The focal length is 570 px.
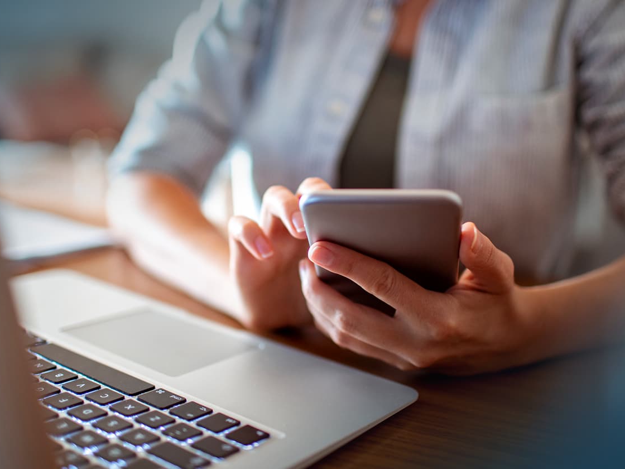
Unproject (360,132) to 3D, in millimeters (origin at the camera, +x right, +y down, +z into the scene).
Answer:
(48, -101, 565)

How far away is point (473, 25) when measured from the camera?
1.80ft

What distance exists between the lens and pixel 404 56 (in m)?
0.58

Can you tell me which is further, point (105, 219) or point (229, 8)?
point (105, 219)

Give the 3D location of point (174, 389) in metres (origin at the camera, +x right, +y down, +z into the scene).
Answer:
(-0.07, 0.07, 0.27)

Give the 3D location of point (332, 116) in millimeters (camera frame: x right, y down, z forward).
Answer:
(20, -116, 567)

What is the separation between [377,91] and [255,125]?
5.2 inches

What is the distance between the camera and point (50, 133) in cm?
206

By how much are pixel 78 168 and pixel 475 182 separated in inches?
58.6

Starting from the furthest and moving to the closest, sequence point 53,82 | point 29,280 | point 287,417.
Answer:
point 53,82
point 29,280
point 287,417

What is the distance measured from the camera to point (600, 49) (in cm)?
50

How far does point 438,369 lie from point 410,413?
0.16ft

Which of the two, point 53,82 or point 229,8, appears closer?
point 229,8

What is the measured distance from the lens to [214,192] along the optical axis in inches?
27.1

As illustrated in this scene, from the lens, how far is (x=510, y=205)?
1.75 feet

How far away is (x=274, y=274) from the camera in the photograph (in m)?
0.37

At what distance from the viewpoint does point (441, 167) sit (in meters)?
0.54

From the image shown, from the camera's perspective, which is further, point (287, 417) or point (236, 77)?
point (236, 77)

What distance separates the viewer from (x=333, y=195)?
9.6 inches

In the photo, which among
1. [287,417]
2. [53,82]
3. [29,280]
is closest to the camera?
[287,417]

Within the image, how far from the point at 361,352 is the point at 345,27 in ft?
1.25

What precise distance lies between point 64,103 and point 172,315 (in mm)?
2089

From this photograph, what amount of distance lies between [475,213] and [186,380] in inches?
12.9
